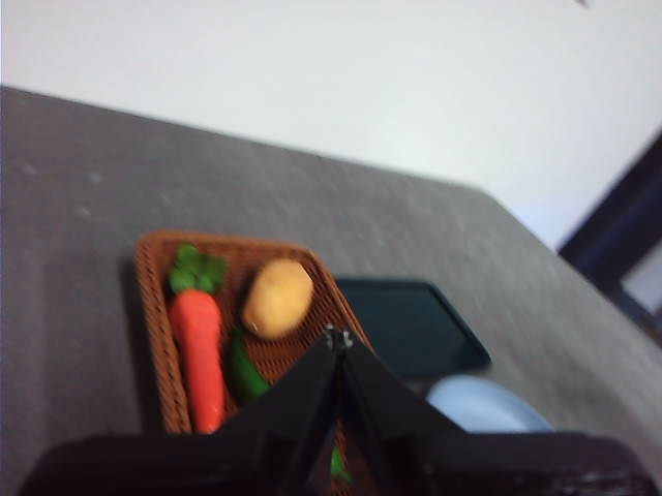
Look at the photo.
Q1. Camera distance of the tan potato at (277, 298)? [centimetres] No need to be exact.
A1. 43 centimetres

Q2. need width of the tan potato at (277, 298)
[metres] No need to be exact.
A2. 0.06 metres

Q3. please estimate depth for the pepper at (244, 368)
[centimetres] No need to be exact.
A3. 39 centimetres

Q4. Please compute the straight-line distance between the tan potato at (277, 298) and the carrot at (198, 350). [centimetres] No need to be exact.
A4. 9 centimetres

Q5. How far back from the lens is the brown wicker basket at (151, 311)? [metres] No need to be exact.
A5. 0.36 metres

